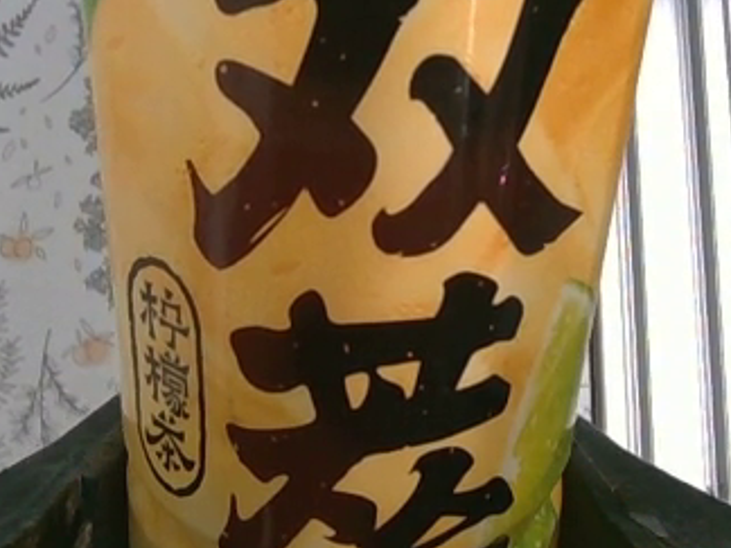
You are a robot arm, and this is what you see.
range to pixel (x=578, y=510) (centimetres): 10
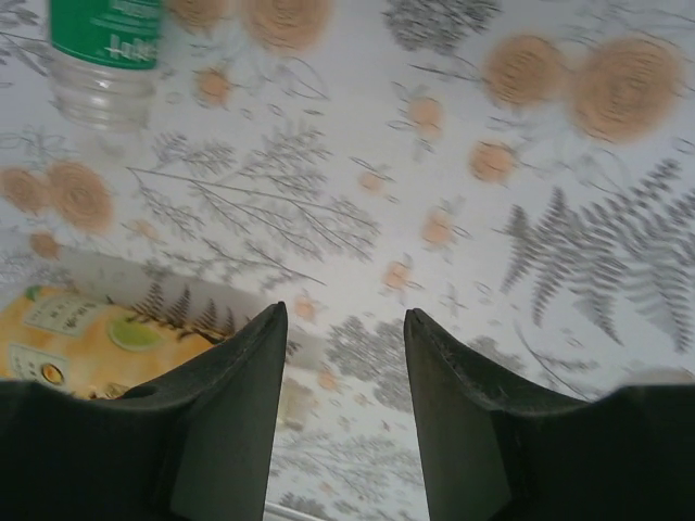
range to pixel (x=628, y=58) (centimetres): 17
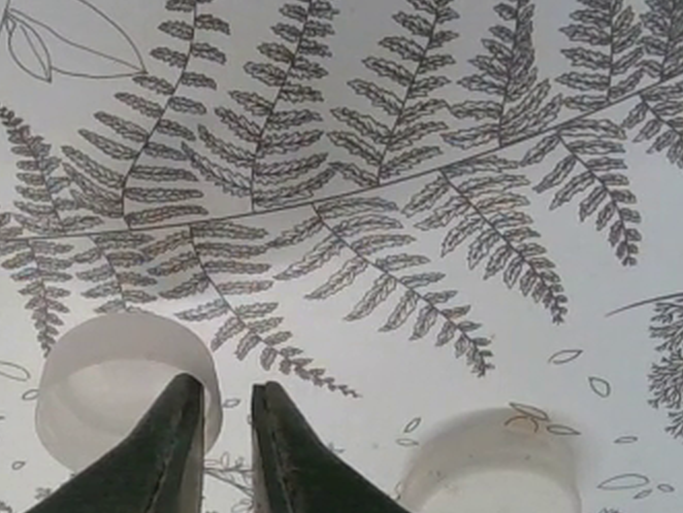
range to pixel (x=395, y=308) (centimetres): 17
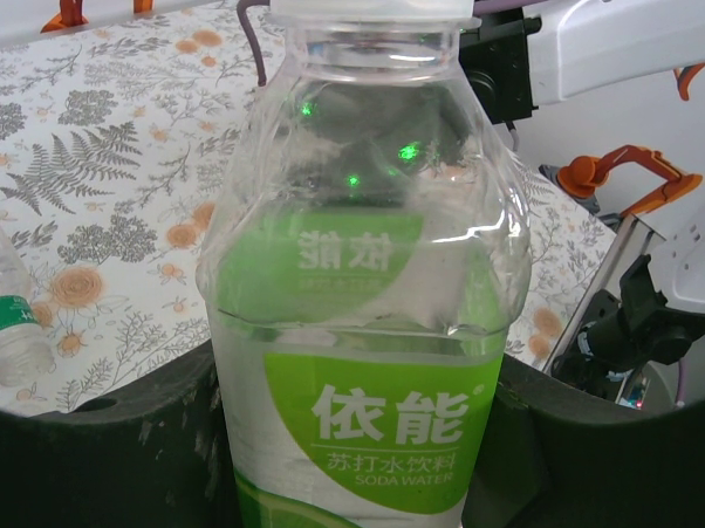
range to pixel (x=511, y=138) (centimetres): 81
